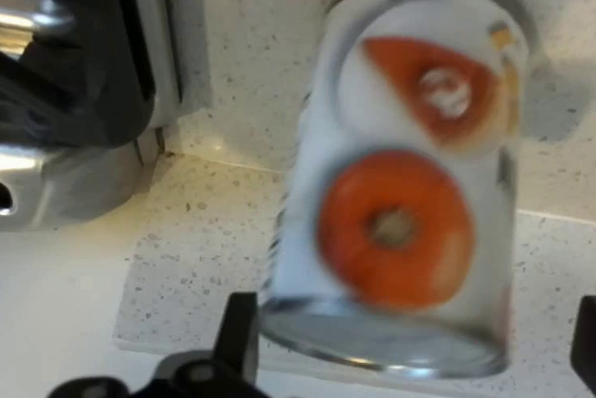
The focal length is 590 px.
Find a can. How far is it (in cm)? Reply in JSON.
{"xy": [386, 291], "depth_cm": 14.9}
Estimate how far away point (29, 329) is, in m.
0.282
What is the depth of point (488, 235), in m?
0.160
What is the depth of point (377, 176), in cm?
15.9
